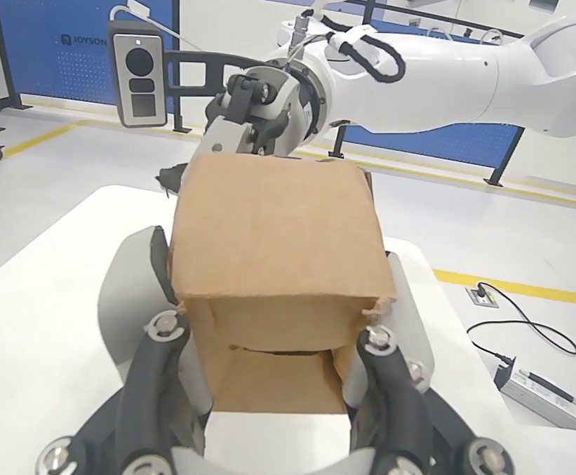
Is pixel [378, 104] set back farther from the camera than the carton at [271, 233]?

Yep.

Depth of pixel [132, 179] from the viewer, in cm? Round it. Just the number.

205

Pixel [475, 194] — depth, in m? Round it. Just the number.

2.81

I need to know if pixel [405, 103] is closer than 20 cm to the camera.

Nope.

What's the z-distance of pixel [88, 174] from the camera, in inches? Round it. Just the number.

80

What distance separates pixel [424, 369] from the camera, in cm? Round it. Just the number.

9

